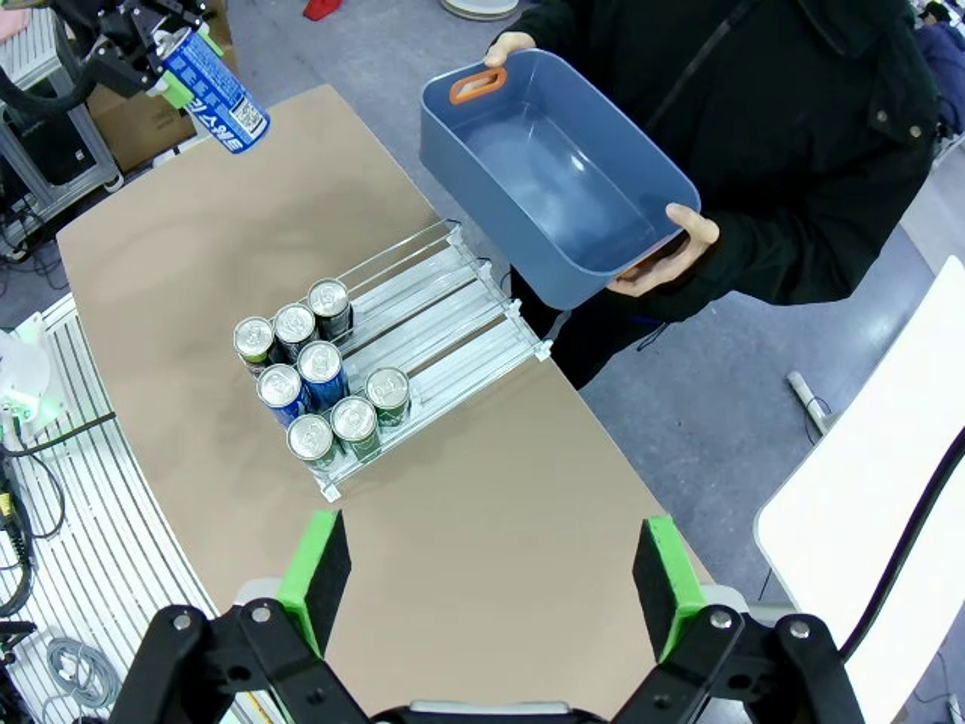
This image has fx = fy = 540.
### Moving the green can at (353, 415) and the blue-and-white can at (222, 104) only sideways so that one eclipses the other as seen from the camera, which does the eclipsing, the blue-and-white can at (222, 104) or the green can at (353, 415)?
the blue-and-white can

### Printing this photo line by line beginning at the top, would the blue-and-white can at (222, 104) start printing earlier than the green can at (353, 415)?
yes

